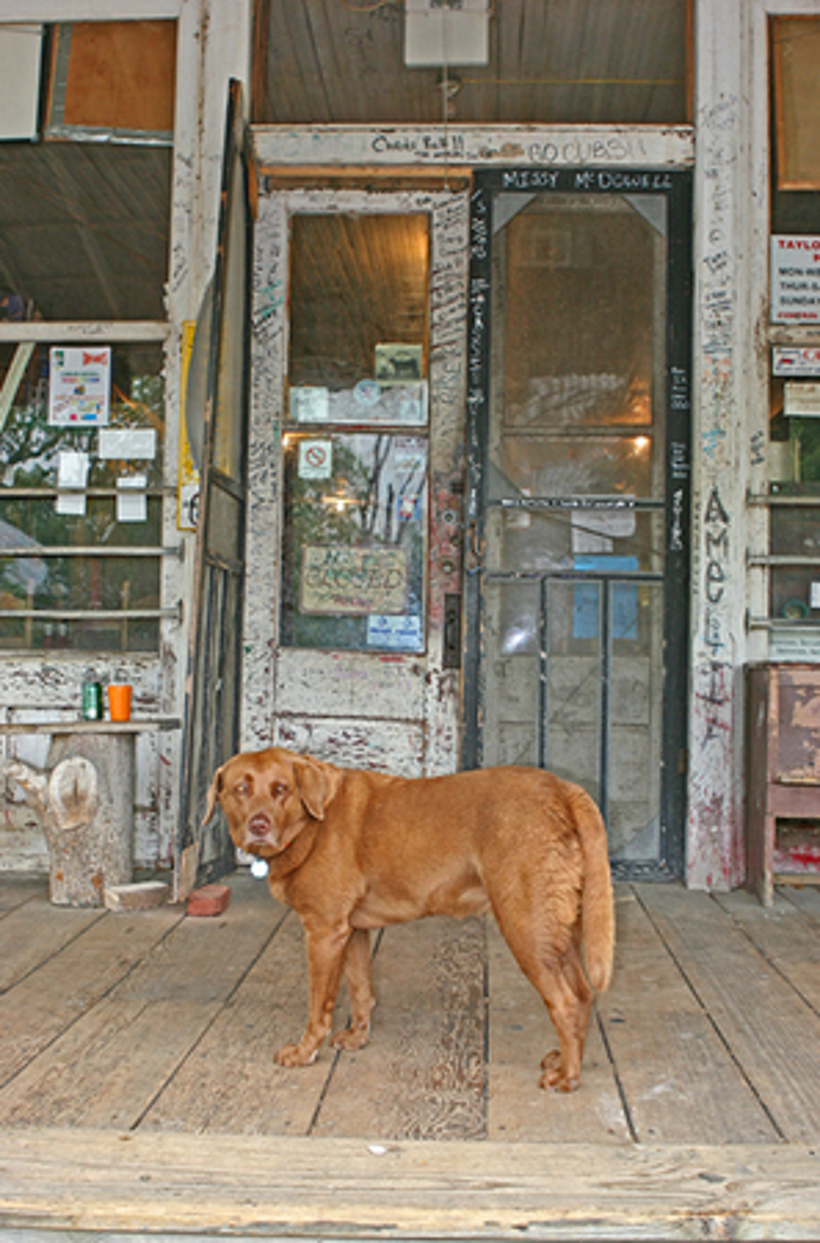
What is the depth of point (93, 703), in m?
3.95
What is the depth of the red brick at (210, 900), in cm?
364.6
